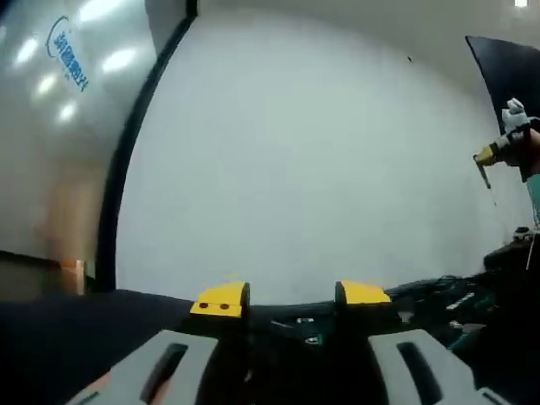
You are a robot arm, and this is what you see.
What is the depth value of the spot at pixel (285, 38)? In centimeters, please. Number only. 95.7
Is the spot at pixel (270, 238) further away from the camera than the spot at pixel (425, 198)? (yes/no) no
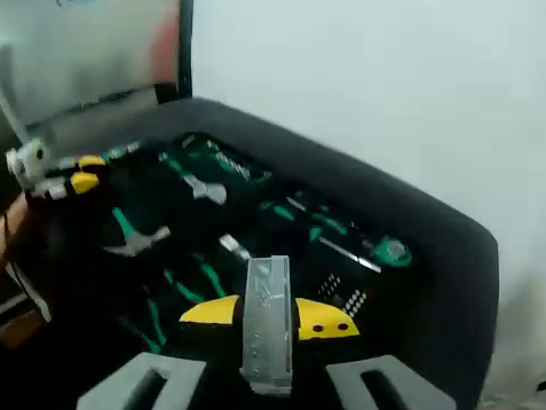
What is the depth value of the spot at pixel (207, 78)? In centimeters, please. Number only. 87.2
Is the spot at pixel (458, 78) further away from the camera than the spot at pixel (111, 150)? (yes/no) no
